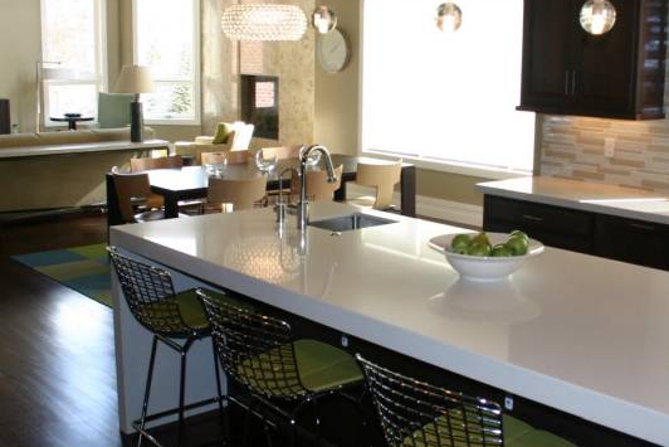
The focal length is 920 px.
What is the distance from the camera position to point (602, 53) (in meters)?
5.30

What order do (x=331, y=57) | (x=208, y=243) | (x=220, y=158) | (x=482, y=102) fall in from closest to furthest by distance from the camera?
(x=208, y=243)
(x=220, y=158)
(x=482, y=102)
(x=331, y=57)

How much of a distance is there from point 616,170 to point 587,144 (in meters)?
0.28

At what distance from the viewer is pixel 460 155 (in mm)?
9168

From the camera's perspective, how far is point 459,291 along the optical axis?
3.05m

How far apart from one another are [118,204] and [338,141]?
4.22 metres

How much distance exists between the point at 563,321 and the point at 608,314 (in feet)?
0.58

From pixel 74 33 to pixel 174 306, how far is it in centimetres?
1077

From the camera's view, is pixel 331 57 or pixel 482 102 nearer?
pixel 482 102

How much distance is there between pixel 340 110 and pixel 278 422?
696cm

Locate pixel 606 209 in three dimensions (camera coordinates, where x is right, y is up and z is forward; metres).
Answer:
(1.50, 0.08, 4.96)

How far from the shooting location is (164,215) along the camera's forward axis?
7153 millimetres

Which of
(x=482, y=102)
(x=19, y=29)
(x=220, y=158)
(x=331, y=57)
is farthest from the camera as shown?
(x=19, y=29)

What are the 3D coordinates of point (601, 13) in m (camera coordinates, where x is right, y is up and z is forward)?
(1.18, 0.93, 3.98)

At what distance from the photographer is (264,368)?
3083mm

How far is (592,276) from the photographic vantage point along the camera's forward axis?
328 cm

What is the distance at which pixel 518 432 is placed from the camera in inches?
102

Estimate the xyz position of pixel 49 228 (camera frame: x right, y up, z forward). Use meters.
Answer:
(-2.66, -0.05, 8.82)

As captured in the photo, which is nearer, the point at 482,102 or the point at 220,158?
the point at 220,158

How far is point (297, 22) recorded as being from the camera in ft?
27.1

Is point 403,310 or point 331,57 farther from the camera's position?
point 331,57

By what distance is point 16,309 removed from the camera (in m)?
6.14

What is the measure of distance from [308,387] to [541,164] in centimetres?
370
